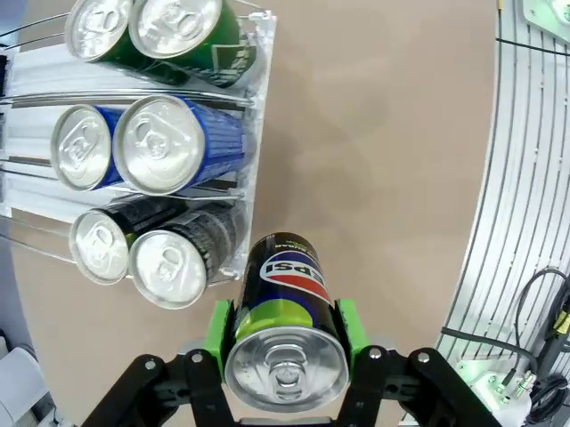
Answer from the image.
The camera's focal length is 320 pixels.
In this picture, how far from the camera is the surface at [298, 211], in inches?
About 12in
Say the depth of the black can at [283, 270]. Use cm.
About 15cm
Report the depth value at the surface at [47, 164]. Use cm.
About 31cm
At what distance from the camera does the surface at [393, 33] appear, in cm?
About 25cm
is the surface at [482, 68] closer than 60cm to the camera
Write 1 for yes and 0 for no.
1
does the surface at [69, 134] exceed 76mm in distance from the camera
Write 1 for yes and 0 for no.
1
